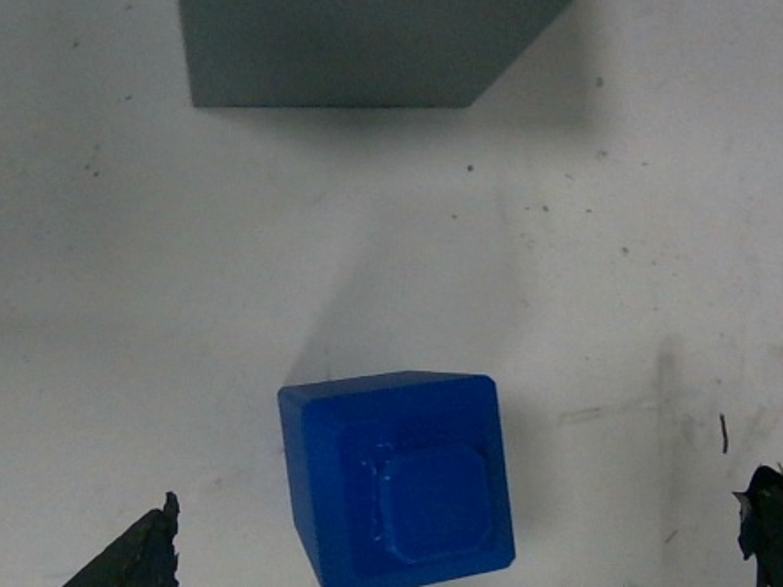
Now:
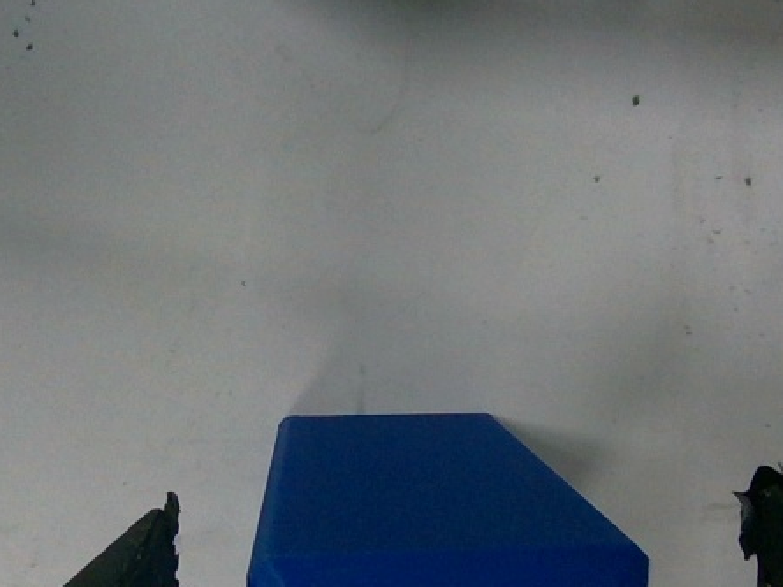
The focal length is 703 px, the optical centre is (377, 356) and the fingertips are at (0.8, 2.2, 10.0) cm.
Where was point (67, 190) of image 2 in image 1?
[126, 260]
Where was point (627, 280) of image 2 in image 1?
[483, 276]
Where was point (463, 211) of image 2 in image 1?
[375, 246]
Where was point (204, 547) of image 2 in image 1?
[238, 484]
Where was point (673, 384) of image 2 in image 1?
[523, 337]
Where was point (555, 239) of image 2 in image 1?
[434, 257]
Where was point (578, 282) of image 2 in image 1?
[453, 281]
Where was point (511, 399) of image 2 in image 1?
[423, 358]
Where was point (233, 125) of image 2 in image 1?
[227, 209]
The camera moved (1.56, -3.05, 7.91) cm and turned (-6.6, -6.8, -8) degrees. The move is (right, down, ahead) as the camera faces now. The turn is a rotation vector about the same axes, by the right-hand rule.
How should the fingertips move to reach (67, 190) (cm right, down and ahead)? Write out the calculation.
Match in image 1: (126, 260)
Lens distortion: small
Corrected for the turn = (126, 260) rotated by (6.6, 6.8, 8) degrees = (233, 152)
Parallax in x = 233 - 67 = 166 px
Pixels from centre = 233 - 377 = -144 px
Depth = (focal length · move right - pixels from centre · move ahead) / parallax = (703 · 1.56 - (-144) · 7.91) / 166 = (1096.68 - (-1139.04)) / 166 = 2235.72 / 166 = 13.5 cm
Right of the camera = (x - centre x) · depth / focal length = (67 - 377) · 13.5 / 703 = -6.0 cm
Down from the camera = (y - centre y) · depth / focal length = (190 - 356) · 13.5 / 703 = -3.2 cm
From the fingertips = (right, down, depth) - fingertips = (-6.0, -3.2, 13.5) - (0.8, 2.2, 10.0) = (-6.8, -5.4, 3.5) cm
Would closing now pinch that exact spot? no
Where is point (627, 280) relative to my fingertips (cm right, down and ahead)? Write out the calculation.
Match in image 1: (483, 276)
Lens distortion: small
Corrected for the turn = (483, 276) rotated by (6.6, 6.8, 8) degrees = (590, 212)
Parallax in y = 212 - 280 = -68 px
Pixels from centre = 212 - 356 = -144 px
Depth = (focal length · move down - pixels from centre · move ahead) / parallax = (703 · (-3.05) - (-144) · 7.91) / (-68) = (-2144.15 - (-1139.04)) / (-68) = -1005.11 / (-68) = 14.8 cm
Right of the camera = (x - centre x) · depth / focal length = (627 - 377) · 14.8 / 703 = 5.3 cm
Down from the camera = (y - centre y) · depth / focal length = (280 - 356) · 14.8 / 703 = -1.6 cm
From the fingertips = (right, down, depth) - fingertips = (5.3, -1.6, 14.8) - (0.8, 2.2, 10.0) = (4.5, -3.8, 4.8) cm
Would closing now pinch that exact spot? no
